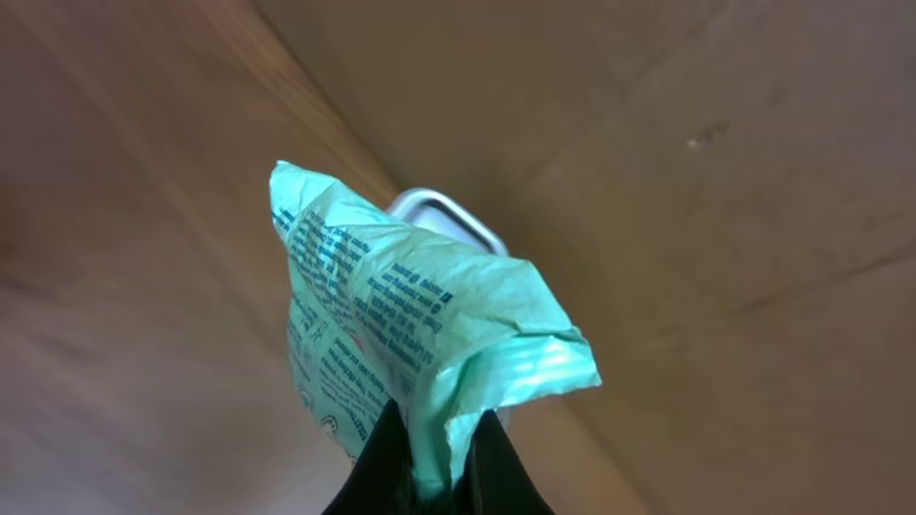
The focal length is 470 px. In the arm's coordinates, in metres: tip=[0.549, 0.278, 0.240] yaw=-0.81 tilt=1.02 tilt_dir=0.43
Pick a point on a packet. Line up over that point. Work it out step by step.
Packet: at (408, 336)
Going straight down, the gripper lands at: (453, 425)
Gap right in the picture ≈ -0.015 m
Gap up in the picture ≈ 0.013 m
Picture right, in the arm's axes = (cos(yaw), sin(yaw)) = (cos(-0.81), sin(-0.81)) = (0.689, -0.724)
Picture up, in the arm's axes = (-sin(yaw), cos(yaw)) = (0.724, 0.689)
Move = gap right × picture right + gap up × picture up = -0.015 × (0.689, -0.724) + 0.013 × (0.724, 0.689) = (-0.001, 0.020) m
New position = tip + move = (0.549, 0.278) + (-0.001, 0.020) = (0.548, 0.298) m
Length of the move = √((-0.001)² + 0.020²) = 0.02002 m
Lined up to begin with (within 0.02 m)? 0.02002 ≥ 0.02, so no
